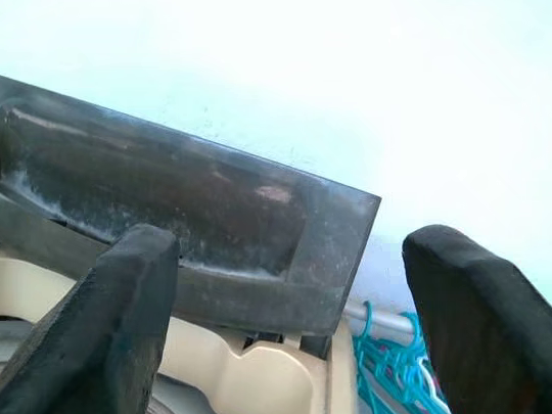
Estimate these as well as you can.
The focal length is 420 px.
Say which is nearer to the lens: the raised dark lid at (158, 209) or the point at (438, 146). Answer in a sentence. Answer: The raised dark lid at (158, 209) and the point at (438, 146) differ in depth, and the closer of them is the raised dark lid at (158, 209).
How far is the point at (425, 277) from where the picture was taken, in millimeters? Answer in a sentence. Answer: The camera is separated from the point at (425, 277) by 91 mm.
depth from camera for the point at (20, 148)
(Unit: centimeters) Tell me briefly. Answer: The depth of the point at (20, 148) is 41.4 cm.
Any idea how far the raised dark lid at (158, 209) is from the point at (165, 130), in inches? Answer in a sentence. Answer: The direct distance between the raised dark lid at (158, 209) and the point at (165, 130) works out to 2.8 in.
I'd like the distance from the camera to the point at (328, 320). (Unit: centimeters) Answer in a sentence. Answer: The camera sees the point at (328, 320) at a depth of 33.6 cm.
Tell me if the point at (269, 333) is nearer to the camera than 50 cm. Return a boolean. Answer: true
